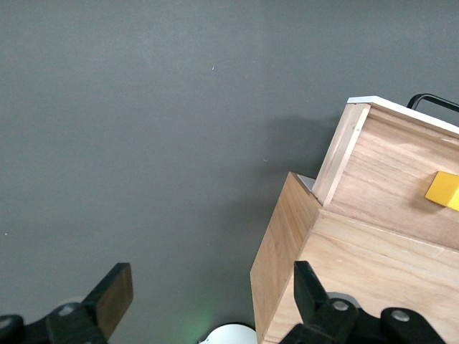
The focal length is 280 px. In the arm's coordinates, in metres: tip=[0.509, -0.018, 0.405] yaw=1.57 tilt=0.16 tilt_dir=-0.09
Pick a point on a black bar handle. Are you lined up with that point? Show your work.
Black bar handle: pixel (432, 98)
Where the gripper would land: (229, 154)
Offset right in the picture: about 0.296 m
Offset up in the picture: about 0.103 m
Picture right, in the arm's axes = (cos(yaw), sin(yaw)) = (cos(1.57), sin(1.57)) = (0.001, 1.000)
Picture up, in the arm's axes = (-sin(yaw), cos(yaw)) = (-1.000, 0.001)
Move = offset right * picture right + offset up * picture up = 0.296 * (0.001, 1.000) + 0.103 * (-1.000, 0.001) = (-0.103, 0.296) m
Target = tip + move = (0.509, -0.018) + (-0.103, 0.296) = (0.406, 0.278) m
Length of the move = sqrt((-0.103)^2 + 0.296^2) = 0.313 m
Lined up (within 0.02 m)? 0.313 >= 0.02, so no
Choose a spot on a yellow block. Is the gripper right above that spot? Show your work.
Yellow block: pixel (443, 190)
Where the gripper would land: (229, 154)
Offset right in the picture: about 0.333 m
Offset up in the picture: about -0.035 m
Picture right, in the arm's axes = (cos(yaw), sin(yaw)) = (cos(1.57), sin(1.57)) = (0.001, 1.000)
Picture up, in the arm's axes = (-sin(yaw), cos(yaw)) = (-1.000, 0.001)
Move = offset right * picture right + offset up * picture up = 0.333 * (0.001, 1.000) + (-0.035) * (-1.000, 0.001) = (0.035, 0.333) m
Target = tip + move = (0.509, -0.018) + (0.035, 0.333) = (0.544, 0.315) m
Length of the move = sqrt(0.035^2 + 0.333^2) = 0.335 m
Lined up (within 0.02 m)? 0.335 >= 0.02, so no
